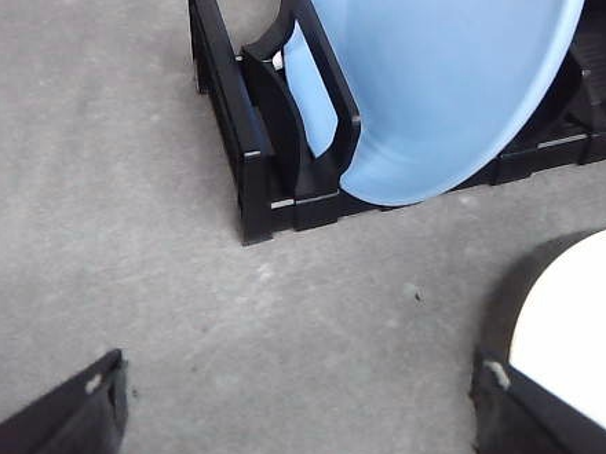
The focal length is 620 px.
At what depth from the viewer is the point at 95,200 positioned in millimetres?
342

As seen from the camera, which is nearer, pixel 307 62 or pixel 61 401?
pixel 61 401

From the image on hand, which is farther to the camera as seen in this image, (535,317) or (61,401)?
(535,317)

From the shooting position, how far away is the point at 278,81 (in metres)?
0.36

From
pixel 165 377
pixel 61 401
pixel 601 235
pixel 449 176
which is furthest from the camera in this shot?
pixel 601 235

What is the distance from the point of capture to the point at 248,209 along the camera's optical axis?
1.025 feet

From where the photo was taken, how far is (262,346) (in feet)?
1.02

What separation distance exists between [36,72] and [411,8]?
0.23m

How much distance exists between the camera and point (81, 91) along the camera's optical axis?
37.9 cm

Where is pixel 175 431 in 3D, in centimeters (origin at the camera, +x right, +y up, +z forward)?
(-5.8, -9.3, 28.7)

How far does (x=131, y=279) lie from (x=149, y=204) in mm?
46

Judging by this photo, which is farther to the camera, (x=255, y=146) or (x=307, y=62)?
(x=307, y=62)

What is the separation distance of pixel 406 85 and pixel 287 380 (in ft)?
0.53

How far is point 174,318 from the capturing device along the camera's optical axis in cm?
31.3

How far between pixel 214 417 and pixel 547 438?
0.22m

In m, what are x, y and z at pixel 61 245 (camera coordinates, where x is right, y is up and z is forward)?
(-0.126, -0.010, 0.328)

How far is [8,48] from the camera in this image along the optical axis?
0.39 meters

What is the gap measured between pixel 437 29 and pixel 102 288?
0.21m

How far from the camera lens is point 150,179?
0.35 meters

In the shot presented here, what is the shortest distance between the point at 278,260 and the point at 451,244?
9.7cm

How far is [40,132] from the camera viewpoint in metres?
0.36

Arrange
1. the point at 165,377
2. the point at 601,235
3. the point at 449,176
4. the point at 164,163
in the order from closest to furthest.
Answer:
the point at 449,176 → the point at 165,377 → the point at 601,235 → the point at 164,163

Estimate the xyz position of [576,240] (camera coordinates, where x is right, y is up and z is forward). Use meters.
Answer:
(0.154, -0.007, 0.356)
